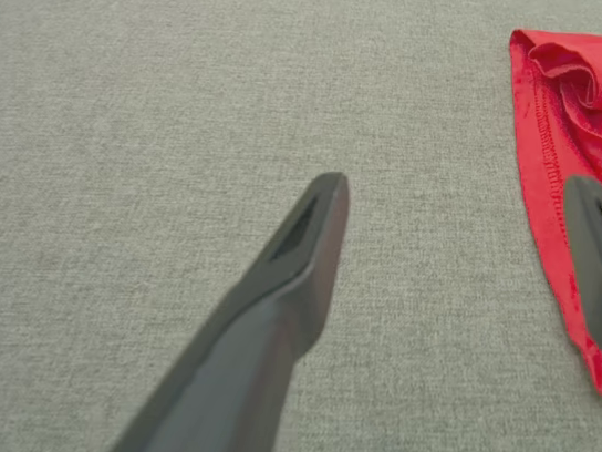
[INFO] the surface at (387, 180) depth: 221 millimeters.
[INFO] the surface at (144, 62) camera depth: 298 millimeters.
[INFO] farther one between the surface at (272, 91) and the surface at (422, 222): The surface at (272, 91).
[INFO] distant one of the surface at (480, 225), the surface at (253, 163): The surface at (253, 163).
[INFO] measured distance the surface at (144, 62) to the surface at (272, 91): 75 millimeters.
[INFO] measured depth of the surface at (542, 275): 184 millimeters.
